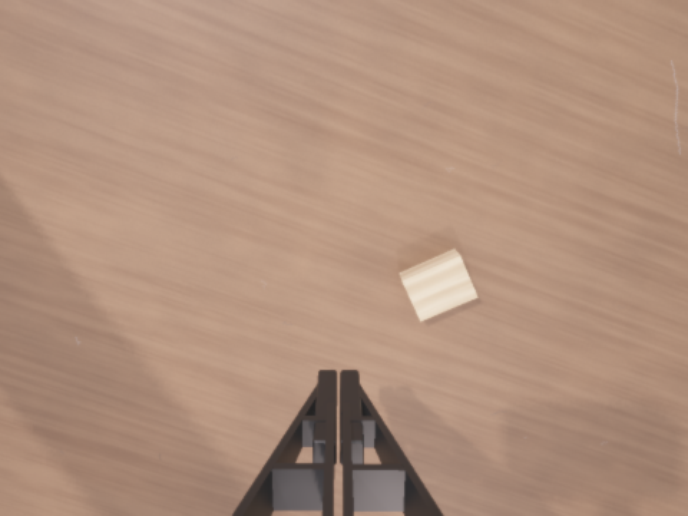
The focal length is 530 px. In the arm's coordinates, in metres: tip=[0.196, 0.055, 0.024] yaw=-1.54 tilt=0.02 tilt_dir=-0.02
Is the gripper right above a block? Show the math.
Block: pixel (437, 284)
Going straight down, the gripper lands at: (338, 314)
Error right in the image ~ 0.042 m
Error up in the image ~ 0.018 m
Image right, in the arm's axes = (cos(yaw), sin(yaw)) = (cos(-1.54), sin(-1.54)) = (0.031, -1.000)
Image up, in the arm's axes = (-sin(yaw), cos(yaw)) = (1.000, 0.031)
Move = error right * image right + error up * image up = 0.042 * (0.031, -1.000) + 0.018 * (1.000, 0.031) = (0.019, -0.041) m
Goal = tip + move = (0.196, 0.055) + (0.019, -0.041) = (0.215, 0.014) m
Distance to move = sqrt(0.019**2 + (-0.041)**2) = 0.045 m
Lined up (within 0.02 m)? 0.045 >= 0.02, so no
